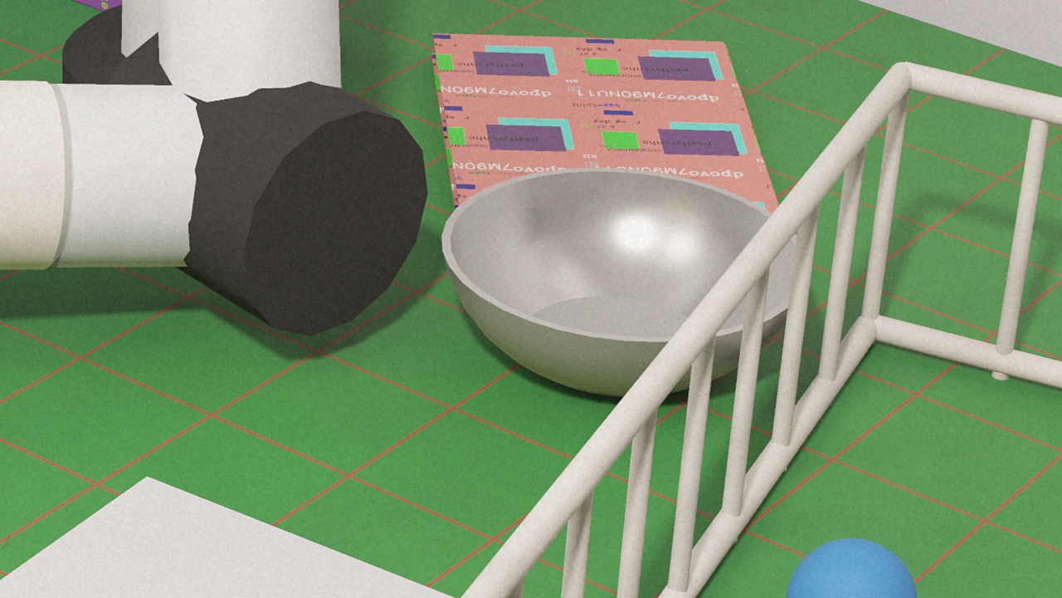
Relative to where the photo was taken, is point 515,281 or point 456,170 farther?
point 456,170

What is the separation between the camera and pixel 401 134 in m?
1.14

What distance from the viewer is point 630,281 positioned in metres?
1.23

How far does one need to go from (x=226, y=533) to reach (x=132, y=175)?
146 millimetres

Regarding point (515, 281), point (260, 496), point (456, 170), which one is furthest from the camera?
point (456, 170)

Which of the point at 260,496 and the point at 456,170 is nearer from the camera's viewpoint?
the point at 260,496

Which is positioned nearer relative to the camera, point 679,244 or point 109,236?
point 109,236

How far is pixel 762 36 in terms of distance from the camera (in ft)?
4.75

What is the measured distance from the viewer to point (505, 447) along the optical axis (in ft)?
3.73

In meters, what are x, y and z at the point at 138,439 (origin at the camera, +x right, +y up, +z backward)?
(-0.129, -0.046, -1.123)

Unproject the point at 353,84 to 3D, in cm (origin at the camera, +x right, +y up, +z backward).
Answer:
(-7.1, 8.7, -137.6)

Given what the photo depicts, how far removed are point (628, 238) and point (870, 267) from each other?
3.56 inches

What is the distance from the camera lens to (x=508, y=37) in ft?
4.60

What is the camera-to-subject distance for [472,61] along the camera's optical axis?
4.525 ft

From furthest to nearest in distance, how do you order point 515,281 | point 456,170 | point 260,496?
point 456,170, point 515,281, point 260,496

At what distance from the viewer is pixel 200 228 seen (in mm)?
1127

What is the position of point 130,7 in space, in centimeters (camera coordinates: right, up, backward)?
(-15.1, 11.0, -128.8)

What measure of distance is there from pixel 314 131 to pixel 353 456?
0.11m

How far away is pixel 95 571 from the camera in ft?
3.31

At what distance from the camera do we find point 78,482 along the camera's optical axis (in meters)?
1.10

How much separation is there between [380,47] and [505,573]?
1.864ft

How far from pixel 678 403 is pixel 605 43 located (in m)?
0.27

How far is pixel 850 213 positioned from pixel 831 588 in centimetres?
17.1
